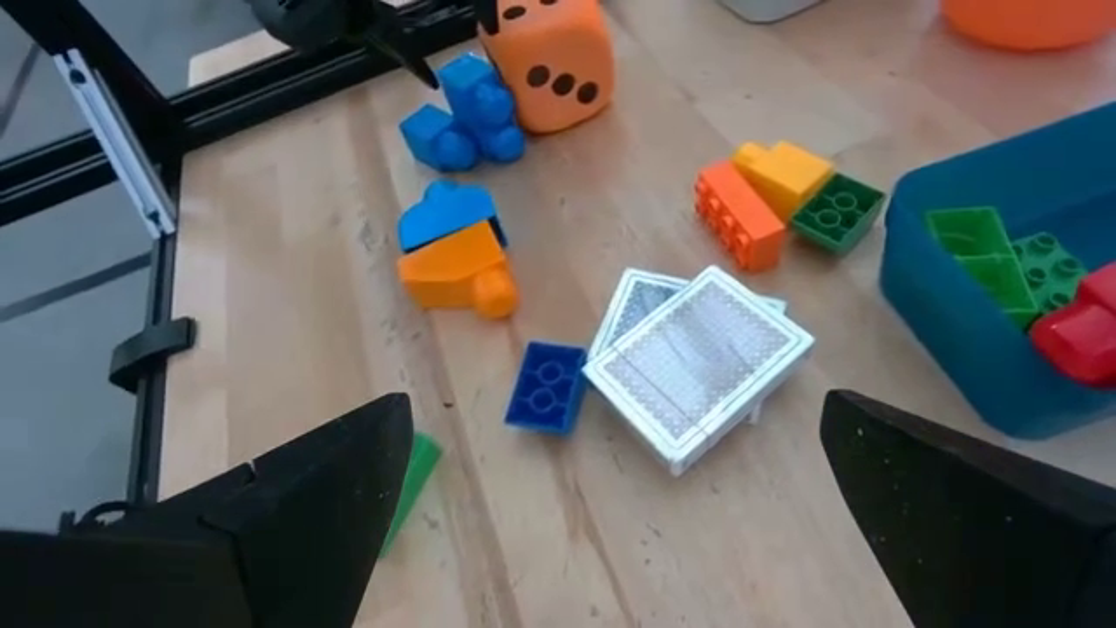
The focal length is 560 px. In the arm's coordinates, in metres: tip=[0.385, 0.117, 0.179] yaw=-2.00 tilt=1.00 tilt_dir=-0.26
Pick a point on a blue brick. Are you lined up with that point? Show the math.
Blue brick: at (548, 393)
Going straight down, the gripper lands at: (686, 584)
Offset right in the image: about -0.057 m
Offset up in the image: about 0.089 m
Image right, in the arm's axes = (cos(yaw), sin(yaw)) = (cos(-2.00), sin(-2.00)) = (-0.416, -0.909)
Image up, in the arm's axes = (-sin(yaw), cos(yaw)) = (0.909, -0.416)
Move = offset right * image right + offset up * image up = -0.057 * (-0.416, -0.909) + 0.089 * (0.909, -0.416) = (0.105, 0.015) m
New position = tip + move = (0.385, 0.117) + (0.105, 0.015) = (0.490, 0.132) m
Distance to move = sqrt(0.105^2 + 0.015^2) = 0.106 m
Lined up (within 0.02 m)? 0.106 >= 0.02, so no
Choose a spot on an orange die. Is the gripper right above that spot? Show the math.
Orange die: at (548, 49)
Going straight down, the gripper lands at: (686, 584)
Offset right in the image: about -0.047 m
Offset up in the image: about 0.323 m
Image right, in the arm's axes = (cos(yaw), sin(yaw)) = (cos(-2.00), sin(-2.00)) = (-0.416, -0.909)
Image up, in the arm's axes = (-sin(yaw), cos(yaw)) = (0.909, -0.416)
Move = offset right * image right + offset up * image up = -0.047 * (-0.416, -0.909) + 0.323 * (0.909, -0.416) = (0.313, -0.092) m
New position = tip + move = (0.385, 0.117) + (0.313, -0.092) = (0.698, 0.025) m
Distance to move = sqrt(0.313^2 + (-0.092)^2) = 0.326 m
Lined up (within 0.02 m)? 0.326 >= 0.02, so no
